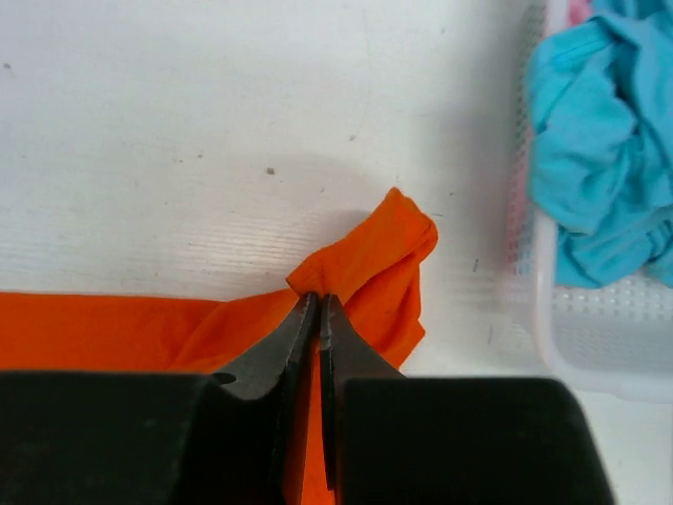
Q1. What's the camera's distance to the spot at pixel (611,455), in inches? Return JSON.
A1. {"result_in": 14.2}

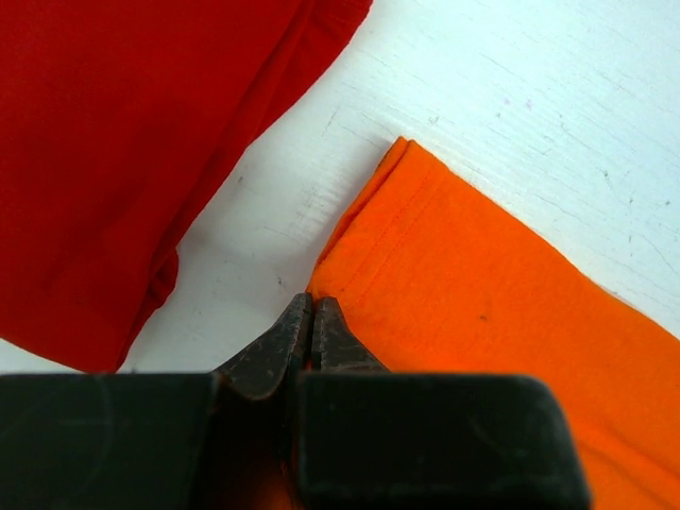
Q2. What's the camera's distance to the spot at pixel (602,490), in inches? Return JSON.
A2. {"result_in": 8.1}

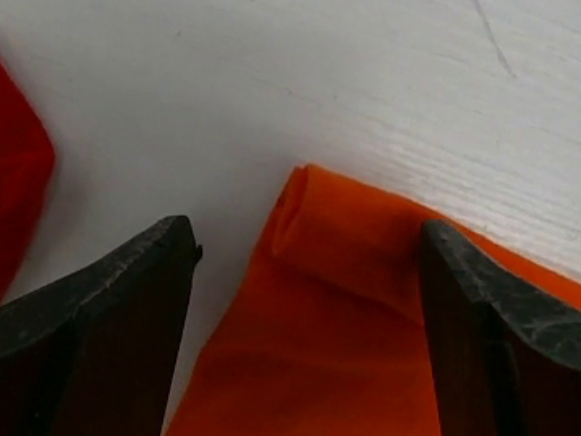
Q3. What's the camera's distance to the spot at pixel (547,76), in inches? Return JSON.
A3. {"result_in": 6.0}

